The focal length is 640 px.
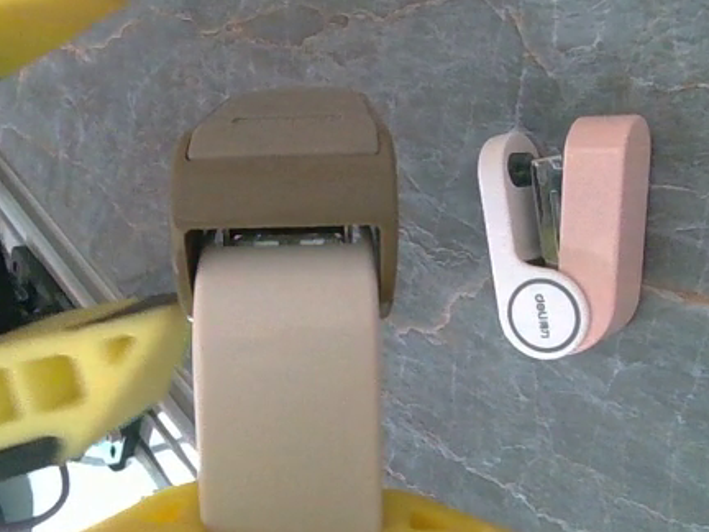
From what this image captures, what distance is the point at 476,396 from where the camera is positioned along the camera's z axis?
23.4 cm

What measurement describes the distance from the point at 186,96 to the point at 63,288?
7.95 inches

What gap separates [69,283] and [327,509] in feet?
1.334

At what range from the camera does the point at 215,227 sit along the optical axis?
7.7cm

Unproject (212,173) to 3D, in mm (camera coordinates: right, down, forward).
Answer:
(-17, -11, 76)

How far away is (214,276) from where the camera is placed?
0.074m

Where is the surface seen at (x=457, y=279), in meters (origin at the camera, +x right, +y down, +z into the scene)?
(0.036, 0.005, 0.232)

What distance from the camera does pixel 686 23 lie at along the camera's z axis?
175mm

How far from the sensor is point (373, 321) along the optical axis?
7.4 centimetres

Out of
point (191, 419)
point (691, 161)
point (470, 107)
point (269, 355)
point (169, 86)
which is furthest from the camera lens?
point (191, 419)

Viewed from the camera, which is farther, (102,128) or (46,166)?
(46,166)

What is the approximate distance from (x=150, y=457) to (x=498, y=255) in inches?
12.05

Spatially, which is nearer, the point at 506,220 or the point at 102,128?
the point at 506,220

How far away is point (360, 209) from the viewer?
0.255 ft

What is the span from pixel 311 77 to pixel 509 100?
0.091 metres

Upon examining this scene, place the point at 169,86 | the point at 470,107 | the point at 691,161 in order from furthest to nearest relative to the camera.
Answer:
the point at 169,86
the point at 470,107
the point at 691,161

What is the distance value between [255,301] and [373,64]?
0.621ft

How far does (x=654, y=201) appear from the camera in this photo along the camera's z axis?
186 millimetres

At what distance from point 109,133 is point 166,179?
6.7 cm

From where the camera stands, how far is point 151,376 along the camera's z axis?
12.7cm

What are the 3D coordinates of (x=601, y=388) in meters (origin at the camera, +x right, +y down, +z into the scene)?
(0.076, 0.038, 0.203)

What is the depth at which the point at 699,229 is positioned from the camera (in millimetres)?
179

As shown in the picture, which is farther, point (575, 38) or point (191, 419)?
point (191, 419)
